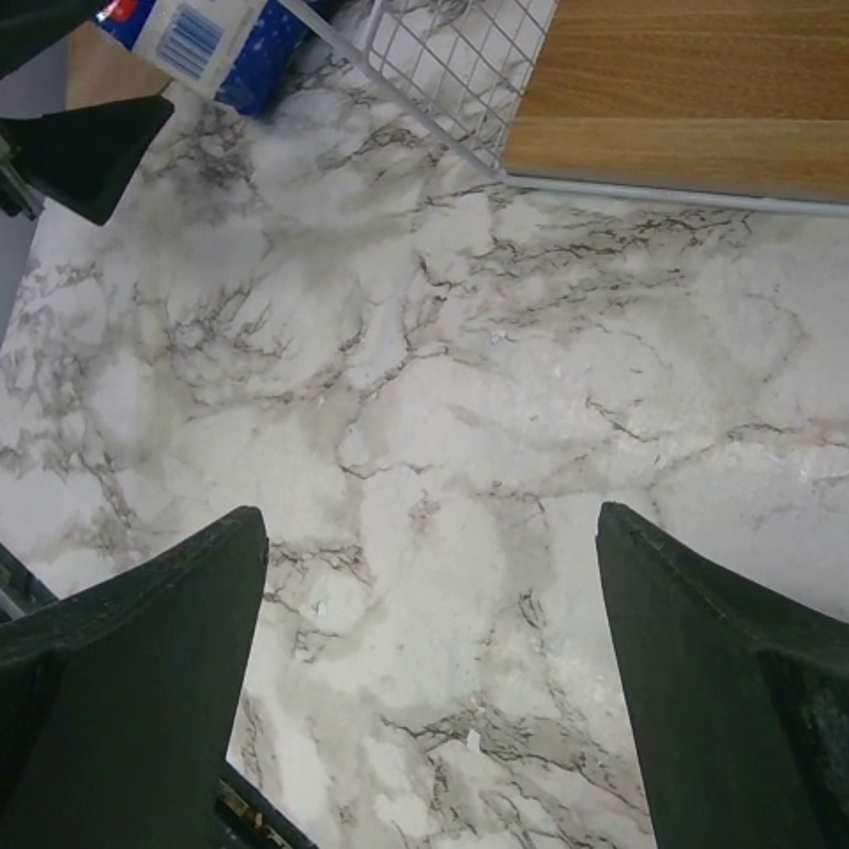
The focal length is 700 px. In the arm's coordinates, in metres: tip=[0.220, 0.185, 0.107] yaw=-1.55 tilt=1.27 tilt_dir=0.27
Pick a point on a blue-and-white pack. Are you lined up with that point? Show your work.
Blue-and-white pack: pixel (227, 48)
Going straight down, the gripper lands at: (626, 558)
Gap right in the image ≈ -0.165 m
Gap up in the image ≈ 0.267 m
Image right, in the arm's axes = (cos(yaw), sin(yaw)) = (cos(-1.55), sin(-1.55)) = (0.021, -1.000)
Image up, in the arm's axes = (-sin(yaw), cos(yaw)) = (1.000, 0.021)
Move = gap right * image right + gap up * image up = -0.165 * (0.021, -1.000) + 0.267 * (1.000, 0.021) = (0.264, 0.171) m
New position = tip + move = (0.220, 0.185) + (0.264, 0.171) = (0.484, 0.356) m
Length of the move = sqrt(0.264^2 + 0.171^2) = 0.315 m
Lined up (within 0.02 m)? 0.315 >= 0.02, so no
